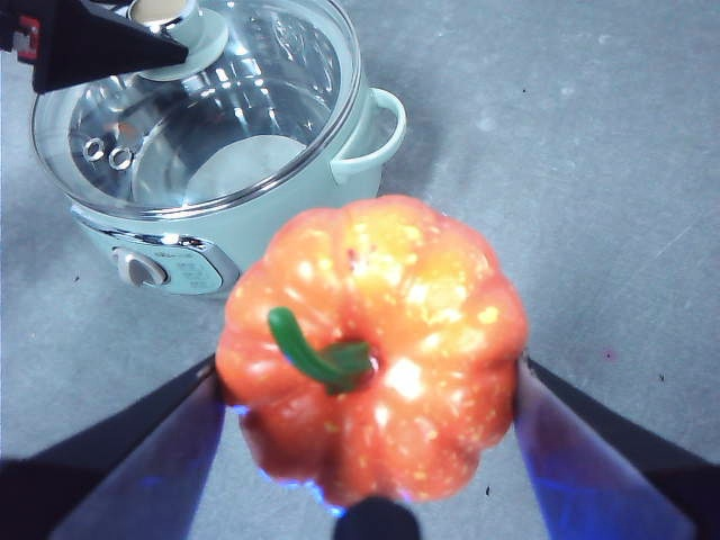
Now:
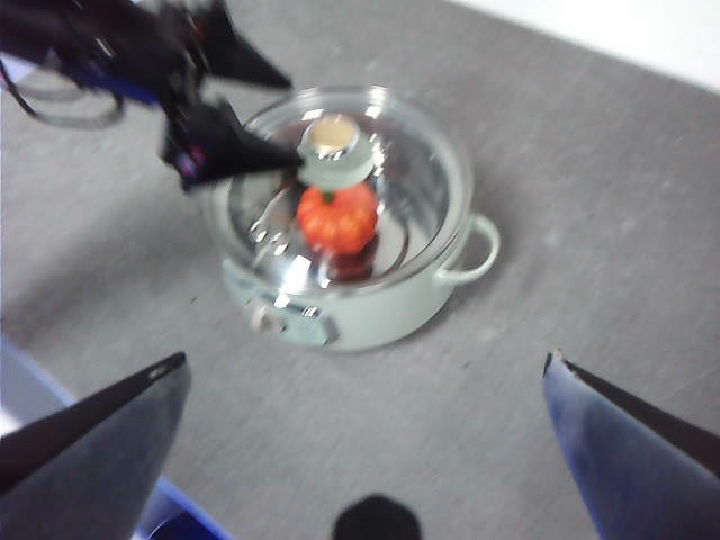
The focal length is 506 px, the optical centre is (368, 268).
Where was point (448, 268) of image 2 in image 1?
[350, 156]
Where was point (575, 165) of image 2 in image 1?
[497, 41]
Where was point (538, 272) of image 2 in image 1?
[474, 163]
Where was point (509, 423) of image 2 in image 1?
hidden
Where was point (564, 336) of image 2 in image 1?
[514, 227]
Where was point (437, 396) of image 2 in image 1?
hidden
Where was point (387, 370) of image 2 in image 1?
hidden
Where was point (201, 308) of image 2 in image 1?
[88, 285]
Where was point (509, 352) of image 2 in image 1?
hidden
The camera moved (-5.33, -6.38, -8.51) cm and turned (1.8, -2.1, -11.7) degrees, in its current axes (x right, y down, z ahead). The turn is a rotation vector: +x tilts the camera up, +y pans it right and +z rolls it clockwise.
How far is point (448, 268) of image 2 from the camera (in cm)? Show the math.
In image 1: (350, 156)
Lens distortion: small
Corrected for the turn = (350, 156) rotated by (-1.8, 2.1, 11.7) degrees = (390, 173)
Parallax in y = 173 - 268 = -95 px
Pixels from centre = 173 - 268 = -95 px
Depth = (focal length * move down - pixels from centre * move ahead) / parallax = (506 * (-6.38) - (-95) * (-8.51)) / (-95) = (-3228.28 - 808.45) / (-95) = -4036.73 / (-95) = 42.5 cm
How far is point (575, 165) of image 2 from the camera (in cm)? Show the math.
In image 1: (497, 41)
Lens distortion: small
Corrected for the turn = (497, 41) rotated by (-1.8, 2.1, 11.7) degrees = (557, 90)
Parallax in y = 90 - 165 = -75 px
Pixels from centre = 90 - 268 = -178 px
Depth = (focal length * move down - pixels from centre * move ahead) / parallax = (506 * (-6.38) - (-178) * (-8.51)) / (-75) = (-3228.28 - 1514.78) / (-75) = -4743.06 / (-75) = 63.2 cm
